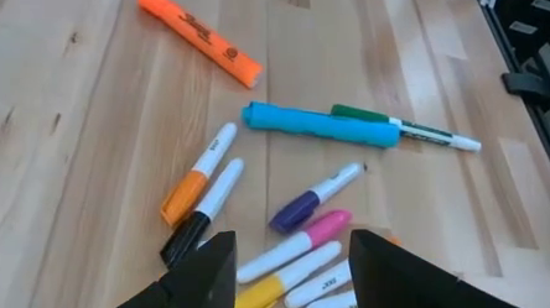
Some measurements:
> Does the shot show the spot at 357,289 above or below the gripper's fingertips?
below
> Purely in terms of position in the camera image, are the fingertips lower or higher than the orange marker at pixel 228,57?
lower
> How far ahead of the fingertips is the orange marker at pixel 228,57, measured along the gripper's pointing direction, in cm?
21.9 centimeters
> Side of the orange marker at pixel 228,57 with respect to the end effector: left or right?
left
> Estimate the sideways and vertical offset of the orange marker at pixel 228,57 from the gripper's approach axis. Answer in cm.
3.5 centimeters left, 4.0 centimeters up
